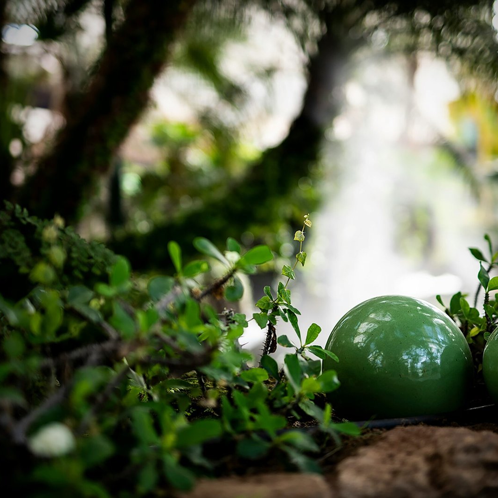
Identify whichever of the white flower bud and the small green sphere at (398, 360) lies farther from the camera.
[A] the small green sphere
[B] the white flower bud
A

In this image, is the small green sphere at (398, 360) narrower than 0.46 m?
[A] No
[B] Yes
B

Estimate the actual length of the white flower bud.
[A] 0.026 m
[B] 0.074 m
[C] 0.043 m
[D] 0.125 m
C

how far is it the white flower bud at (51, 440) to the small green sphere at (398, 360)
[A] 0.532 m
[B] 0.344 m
A

